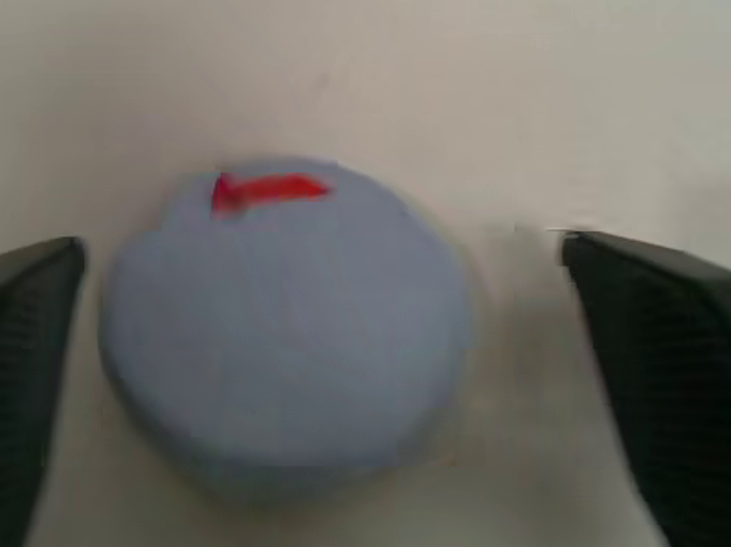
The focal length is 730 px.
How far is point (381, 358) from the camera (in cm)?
8.8
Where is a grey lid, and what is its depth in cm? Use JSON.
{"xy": [283, 322], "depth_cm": 9.0}
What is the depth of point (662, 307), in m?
0.08
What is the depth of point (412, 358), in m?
0.09
